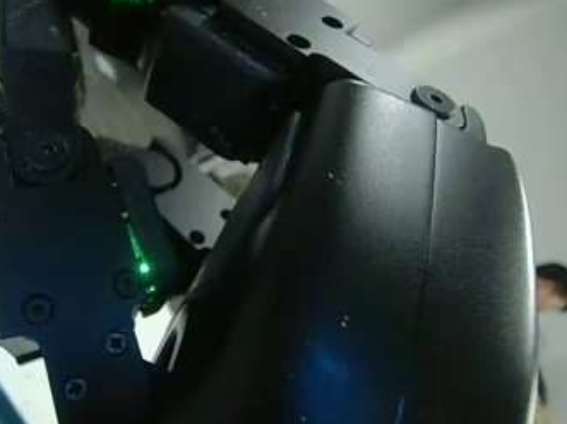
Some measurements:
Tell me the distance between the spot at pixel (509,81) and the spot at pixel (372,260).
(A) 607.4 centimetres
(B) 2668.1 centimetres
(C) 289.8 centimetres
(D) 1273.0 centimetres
C

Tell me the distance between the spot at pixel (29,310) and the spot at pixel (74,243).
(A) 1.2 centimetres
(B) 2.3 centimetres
A

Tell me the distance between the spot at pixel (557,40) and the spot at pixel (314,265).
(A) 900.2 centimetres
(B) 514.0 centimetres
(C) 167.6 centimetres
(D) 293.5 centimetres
D

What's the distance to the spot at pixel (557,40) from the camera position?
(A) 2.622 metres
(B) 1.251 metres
A

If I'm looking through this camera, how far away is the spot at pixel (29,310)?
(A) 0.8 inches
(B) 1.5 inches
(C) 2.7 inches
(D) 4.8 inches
C

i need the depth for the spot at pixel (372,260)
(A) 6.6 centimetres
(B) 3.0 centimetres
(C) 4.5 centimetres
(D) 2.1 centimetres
A

